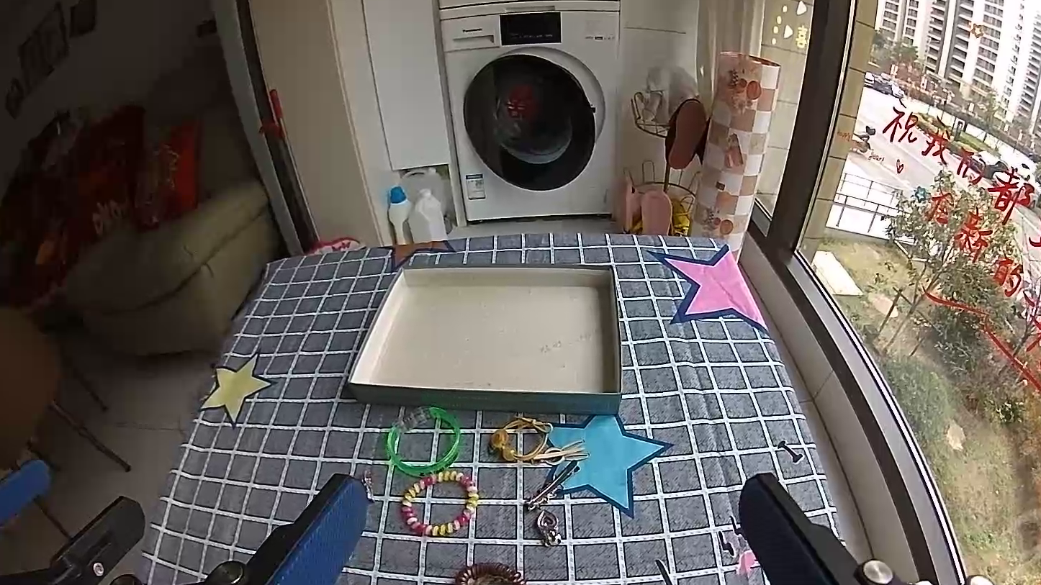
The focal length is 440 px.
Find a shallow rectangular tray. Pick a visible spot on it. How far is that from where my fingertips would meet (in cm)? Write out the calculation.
Where the fingertips would meet: at (554, 474), depth: about 12.9 cm
Shallow rectangular tray: at (528, 339), depth: about 52.3 cm
Forward = object depth - fingertip depth = 52.3 - 12.9 = 39.4 cm
Right of the fingertips: about -2.7 cm
Down from the fingertips: about -5.1 cm
Straight-line distance = sqrt(forward^2 + right^2 + down^2) = sqrt(39.4^2 + (-2.7)^2 + (-5.1)^2) = 39.8 cm
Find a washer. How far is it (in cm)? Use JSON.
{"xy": [532, 73], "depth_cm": 118.3}
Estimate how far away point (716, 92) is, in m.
0.98
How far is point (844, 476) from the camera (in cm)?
95.8
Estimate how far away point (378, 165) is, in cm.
137.8
